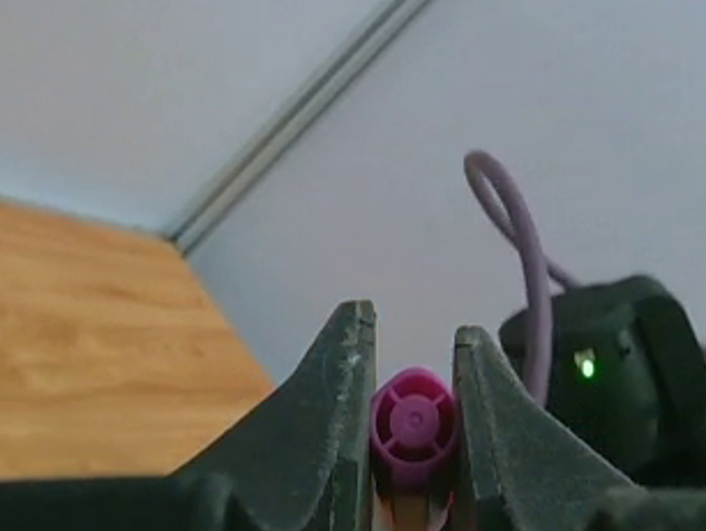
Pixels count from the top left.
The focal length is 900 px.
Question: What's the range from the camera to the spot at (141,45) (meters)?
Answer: Roughly 0.753 m from the viewpoint.

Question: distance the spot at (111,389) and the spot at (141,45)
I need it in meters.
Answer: 0.285 m

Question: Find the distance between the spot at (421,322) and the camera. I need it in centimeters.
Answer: About 88.0 cm.

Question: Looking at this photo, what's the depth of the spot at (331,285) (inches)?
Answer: 36.4 in or so.

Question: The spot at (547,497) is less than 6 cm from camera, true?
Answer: no

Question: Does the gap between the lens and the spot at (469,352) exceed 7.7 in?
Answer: no

